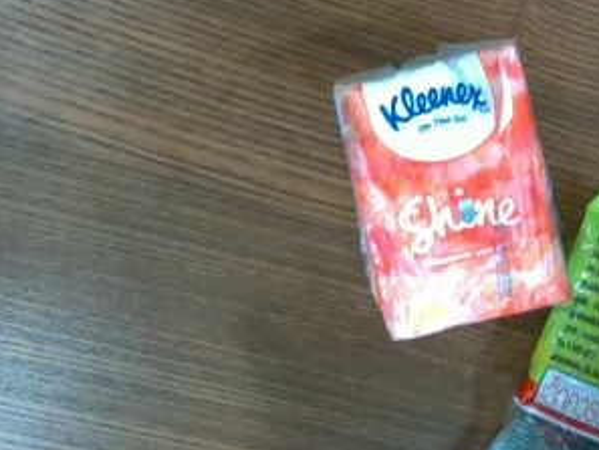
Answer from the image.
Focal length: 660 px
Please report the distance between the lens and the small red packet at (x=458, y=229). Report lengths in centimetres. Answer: It's 17.9 centimetres away.
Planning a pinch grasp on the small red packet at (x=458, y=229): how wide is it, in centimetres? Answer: Close to 5.1 centimetres.
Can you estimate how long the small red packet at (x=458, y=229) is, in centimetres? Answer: I'd say 7.4 centimetres.
